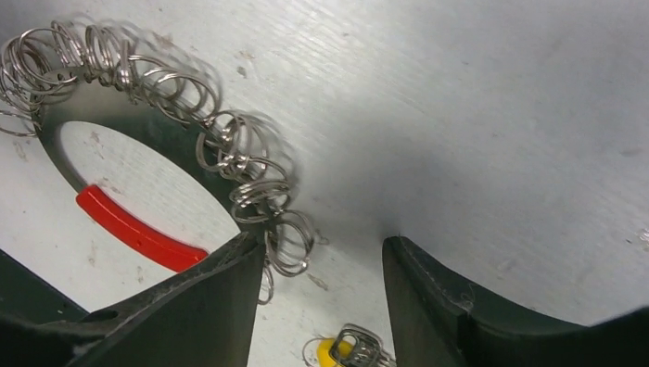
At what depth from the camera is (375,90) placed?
126 mm

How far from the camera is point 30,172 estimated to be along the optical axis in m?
0.221

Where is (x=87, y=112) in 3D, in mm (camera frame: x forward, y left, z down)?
(180, 106, -32)

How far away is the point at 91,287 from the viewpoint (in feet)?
0.841

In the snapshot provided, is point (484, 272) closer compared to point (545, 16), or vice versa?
point (545, 16)

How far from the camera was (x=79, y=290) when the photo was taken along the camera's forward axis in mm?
265

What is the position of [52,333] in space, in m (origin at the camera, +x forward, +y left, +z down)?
(0.042, 0.029, 0.016)

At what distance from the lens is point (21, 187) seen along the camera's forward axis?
0.232 meters

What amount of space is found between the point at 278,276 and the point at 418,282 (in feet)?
0.334

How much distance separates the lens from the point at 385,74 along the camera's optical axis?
12.2cm

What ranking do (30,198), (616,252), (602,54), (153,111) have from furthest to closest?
(30,198)
(153,111)
(616,252)
(602,54)

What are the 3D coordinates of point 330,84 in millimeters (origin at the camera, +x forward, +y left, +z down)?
(130, -2, -32)

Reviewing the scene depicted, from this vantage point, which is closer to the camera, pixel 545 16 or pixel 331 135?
pixel 545 16

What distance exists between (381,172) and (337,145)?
18 mm

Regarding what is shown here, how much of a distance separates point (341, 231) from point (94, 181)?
13.2 centimetres

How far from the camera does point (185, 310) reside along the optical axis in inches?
3.00

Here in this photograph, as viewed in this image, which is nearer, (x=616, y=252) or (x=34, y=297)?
(x=616, y=252)

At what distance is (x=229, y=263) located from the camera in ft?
0.347

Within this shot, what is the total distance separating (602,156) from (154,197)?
0.177 m

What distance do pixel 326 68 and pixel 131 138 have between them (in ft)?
0.327

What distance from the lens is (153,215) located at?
0.197m

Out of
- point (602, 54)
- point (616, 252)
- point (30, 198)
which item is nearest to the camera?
point (602, 54)

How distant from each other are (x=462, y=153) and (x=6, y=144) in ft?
0.762
